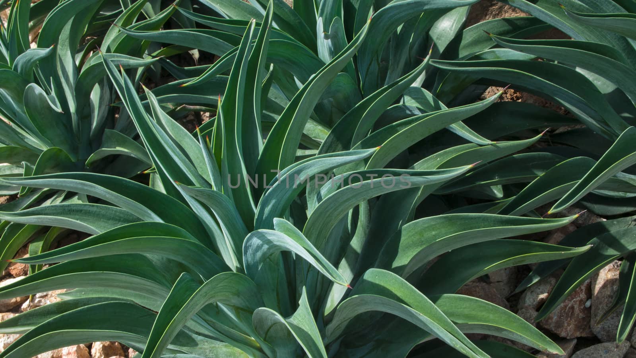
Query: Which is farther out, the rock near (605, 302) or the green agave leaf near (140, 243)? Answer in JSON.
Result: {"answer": "rock"}
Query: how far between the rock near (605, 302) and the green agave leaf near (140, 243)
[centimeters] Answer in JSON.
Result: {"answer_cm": 106.7}
